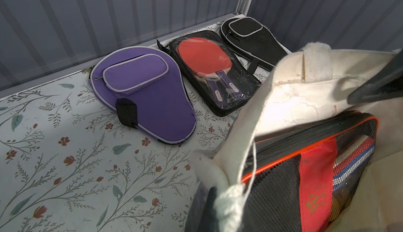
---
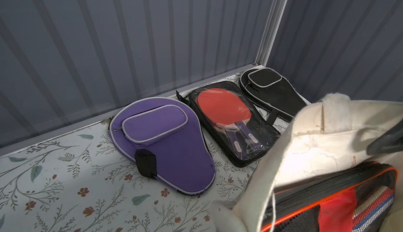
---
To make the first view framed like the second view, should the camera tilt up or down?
up
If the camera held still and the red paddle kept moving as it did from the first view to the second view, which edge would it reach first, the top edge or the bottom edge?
the bottom edge
